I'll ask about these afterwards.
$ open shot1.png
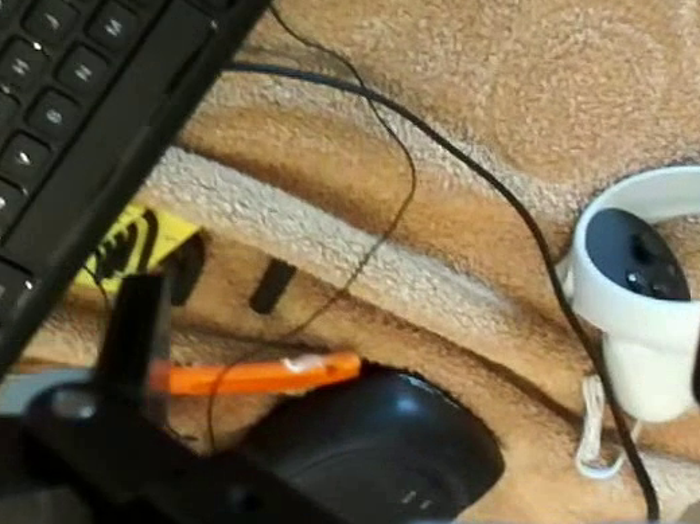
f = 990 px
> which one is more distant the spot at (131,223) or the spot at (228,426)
the spot at (228,426)
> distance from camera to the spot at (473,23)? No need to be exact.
around 40 centimetres
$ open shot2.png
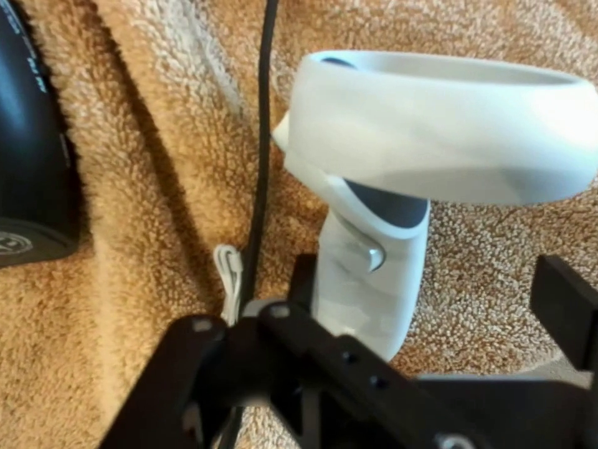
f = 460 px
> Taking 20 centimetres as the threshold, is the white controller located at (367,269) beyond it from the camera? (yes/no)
no
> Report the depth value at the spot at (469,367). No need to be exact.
around 21 centimetres
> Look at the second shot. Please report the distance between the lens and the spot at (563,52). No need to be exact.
around 18 centimetres
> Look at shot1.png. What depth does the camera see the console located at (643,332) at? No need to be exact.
around 44 centimetres
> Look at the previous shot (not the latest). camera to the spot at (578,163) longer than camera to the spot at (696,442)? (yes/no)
no
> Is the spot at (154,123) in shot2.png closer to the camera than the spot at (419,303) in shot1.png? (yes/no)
yes
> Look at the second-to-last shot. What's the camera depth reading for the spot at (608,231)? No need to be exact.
around 45 centimetres
